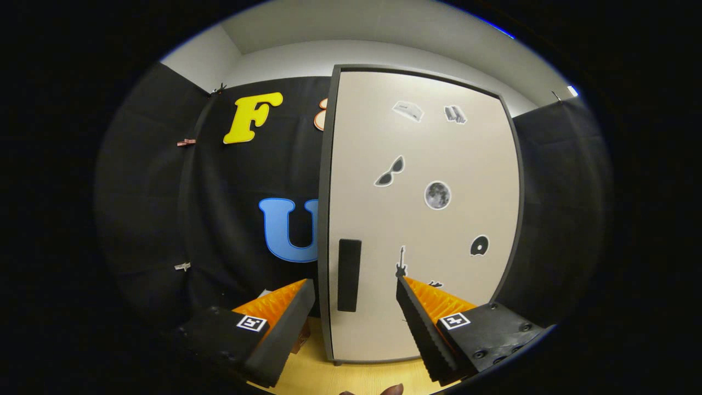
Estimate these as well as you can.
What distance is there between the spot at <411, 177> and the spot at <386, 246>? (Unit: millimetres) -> 121 millimetres
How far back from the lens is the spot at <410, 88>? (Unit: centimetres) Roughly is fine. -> 24 centimetres
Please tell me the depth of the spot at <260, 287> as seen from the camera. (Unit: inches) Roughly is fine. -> 26 inches
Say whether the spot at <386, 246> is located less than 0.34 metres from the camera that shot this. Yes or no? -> yes
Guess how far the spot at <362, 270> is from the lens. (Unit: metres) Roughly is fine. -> 0.26 metres
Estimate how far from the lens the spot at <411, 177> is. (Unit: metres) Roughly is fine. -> 0.25 metres
